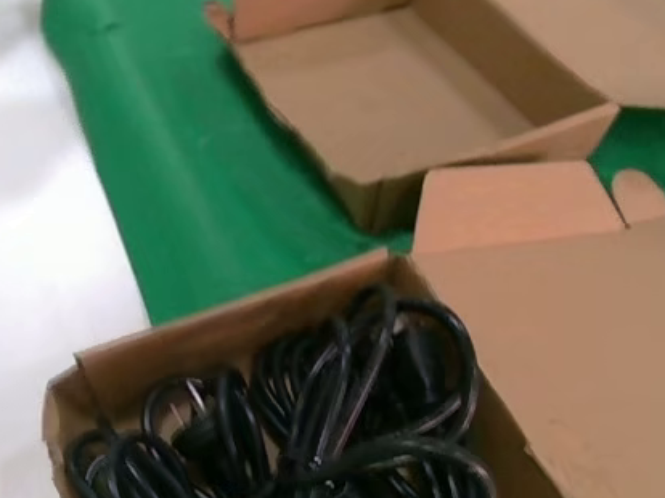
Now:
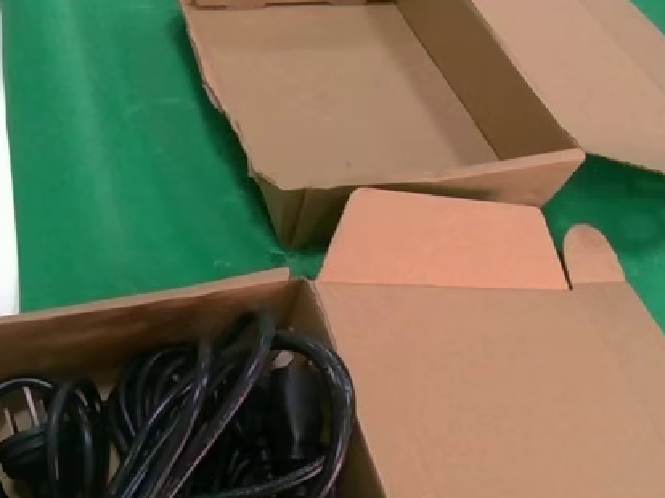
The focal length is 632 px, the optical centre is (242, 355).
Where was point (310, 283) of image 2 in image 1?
[407, 257]
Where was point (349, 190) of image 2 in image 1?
[421, 174]
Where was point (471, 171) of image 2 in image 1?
[520, 139]
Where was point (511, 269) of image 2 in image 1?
[572, 218]
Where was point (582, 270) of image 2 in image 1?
[634, 210]
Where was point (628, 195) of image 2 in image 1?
[661, 137]
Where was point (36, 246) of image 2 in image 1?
[151, 270]
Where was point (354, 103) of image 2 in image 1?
[394, 101]
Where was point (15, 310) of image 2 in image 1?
[147, 327]
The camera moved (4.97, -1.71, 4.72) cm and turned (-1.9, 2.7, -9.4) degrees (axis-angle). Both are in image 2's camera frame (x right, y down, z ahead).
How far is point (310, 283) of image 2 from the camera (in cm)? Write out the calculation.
Match in image 1: (407, 257)
Lens distortion: small
With the camera's turn undone = (407, 257) rotated by (1.9, -2.7, 9.4) degrees = (392, 263)
Disparity in x = 392 - 310 = 82 px
Pixels from centre = 392 - 242 = 150 px
Depth = (focal length * move right - pixels from centre * move ahead) / disparity = (632 * 4.97 - 150 * 4.72) / 82 = (3141.04 - 708) / 82 = 2433.04 / 82 = 29.7 cm
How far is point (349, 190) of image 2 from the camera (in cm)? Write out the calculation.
Match in image 1: (421, 174)
Lens distortion: small
With the camera's turn undone = (421, 174) rotated by (1.9, -2.7, 9.4) degrees = (419, 183)
Disparity in x = 419 - 349 = 70 px
Pixels from centre = 419 - 242 = 177 px
Depth = (focal length * move right - pixels from centre * move ahead) / disparity = (632 * 4.97 - 177 * 4.72) / 70 = (3141.04 - 835.44) / 70 = 2305.6 / 70 = 32.9 cm
